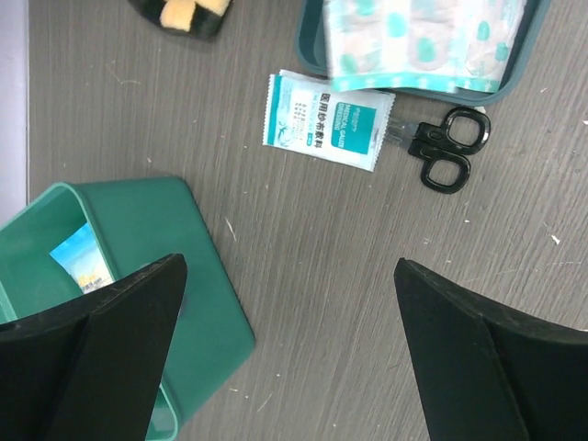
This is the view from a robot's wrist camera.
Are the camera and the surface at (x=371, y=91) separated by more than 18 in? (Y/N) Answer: N
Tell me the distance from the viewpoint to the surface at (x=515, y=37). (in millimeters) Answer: 230 mm
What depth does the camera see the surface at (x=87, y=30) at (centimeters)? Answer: 39.2 cm
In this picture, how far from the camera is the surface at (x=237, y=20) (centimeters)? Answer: 31.6 cm
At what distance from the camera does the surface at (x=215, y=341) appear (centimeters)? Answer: 32.3 cm
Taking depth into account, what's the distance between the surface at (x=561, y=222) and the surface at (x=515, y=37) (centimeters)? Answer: 12.8 cm
